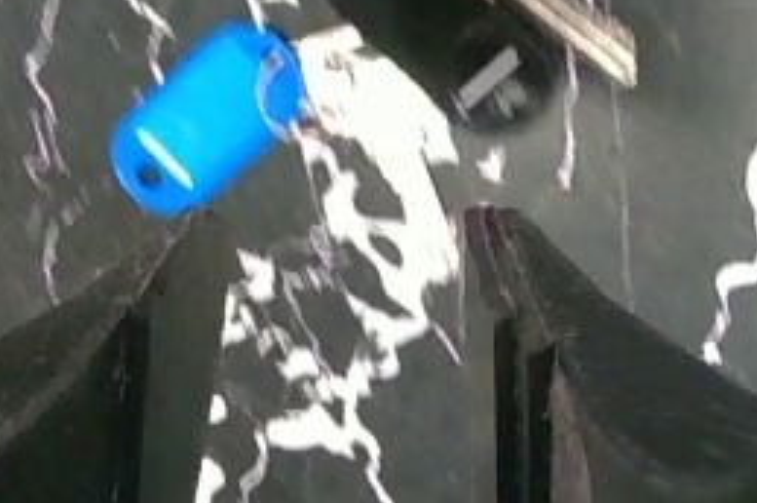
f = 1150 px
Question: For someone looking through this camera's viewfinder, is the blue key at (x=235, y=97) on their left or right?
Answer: Left.

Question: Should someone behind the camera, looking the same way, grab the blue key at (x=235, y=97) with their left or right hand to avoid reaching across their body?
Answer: Left.

